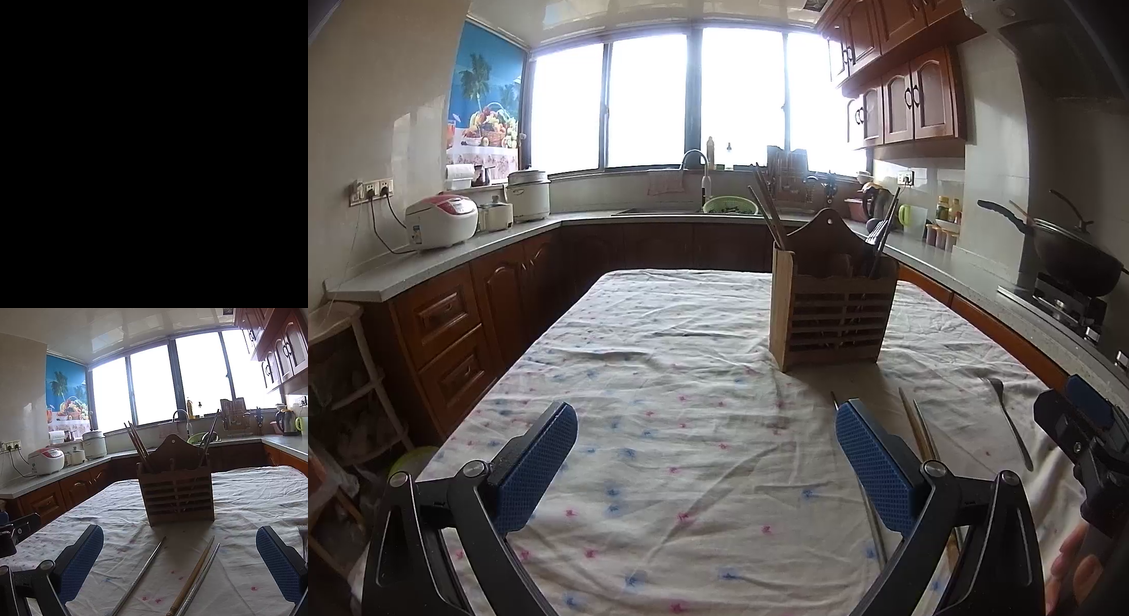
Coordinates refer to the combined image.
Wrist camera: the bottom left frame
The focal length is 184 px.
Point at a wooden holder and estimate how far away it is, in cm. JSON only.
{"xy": [179, 490], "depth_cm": 37.1}
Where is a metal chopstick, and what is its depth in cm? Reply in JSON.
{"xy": [133, 586], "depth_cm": 21.3}
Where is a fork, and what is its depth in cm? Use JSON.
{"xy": [304, 538], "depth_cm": 23.2}
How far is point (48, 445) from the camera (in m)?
1.550
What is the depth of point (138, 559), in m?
0.276
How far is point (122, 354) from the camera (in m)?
2.202
